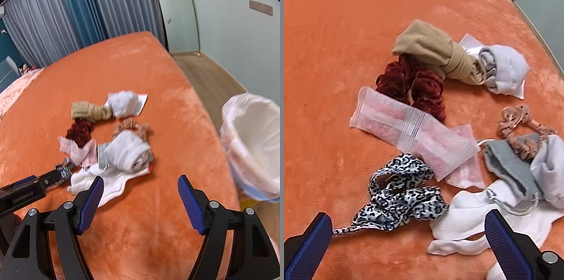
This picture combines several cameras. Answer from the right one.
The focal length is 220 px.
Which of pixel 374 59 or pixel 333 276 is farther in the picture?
pixel 374 59

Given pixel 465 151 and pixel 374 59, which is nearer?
pixel 465 151

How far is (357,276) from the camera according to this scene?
0.136 metres

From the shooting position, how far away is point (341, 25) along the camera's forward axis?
0.905ft

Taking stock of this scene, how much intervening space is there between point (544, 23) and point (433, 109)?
1.718 meters

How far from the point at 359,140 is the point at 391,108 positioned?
0.132 ft

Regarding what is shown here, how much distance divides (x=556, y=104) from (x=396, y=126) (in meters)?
0.257

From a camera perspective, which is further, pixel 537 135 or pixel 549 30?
pixel 549 30

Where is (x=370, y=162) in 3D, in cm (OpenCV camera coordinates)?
(-4.5, 1.9, 18.7)

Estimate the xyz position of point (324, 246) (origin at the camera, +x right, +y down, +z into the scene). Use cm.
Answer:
(-4.9, 5.3, 9.5)

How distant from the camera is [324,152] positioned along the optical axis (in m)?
0.180

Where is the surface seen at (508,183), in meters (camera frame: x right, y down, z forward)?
(0.073, 0.036, 0.180)

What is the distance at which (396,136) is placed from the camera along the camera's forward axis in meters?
0.195

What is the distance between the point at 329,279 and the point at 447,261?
0.092m

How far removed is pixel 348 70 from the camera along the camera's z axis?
0.769 feet

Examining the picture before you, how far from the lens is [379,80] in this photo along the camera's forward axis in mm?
216

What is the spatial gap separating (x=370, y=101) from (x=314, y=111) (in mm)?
60

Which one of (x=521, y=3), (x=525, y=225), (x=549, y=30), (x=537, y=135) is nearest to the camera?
(x=525, y=225)

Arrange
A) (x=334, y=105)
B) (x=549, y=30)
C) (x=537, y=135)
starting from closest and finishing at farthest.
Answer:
(x=334, y=105) < (x=537, y=135) < (x=549, y=30)

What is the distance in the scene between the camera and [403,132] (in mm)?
193

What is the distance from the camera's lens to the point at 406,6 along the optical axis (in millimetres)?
337

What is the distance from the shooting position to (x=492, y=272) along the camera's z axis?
0.467ft

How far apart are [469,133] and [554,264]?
5.88 inches
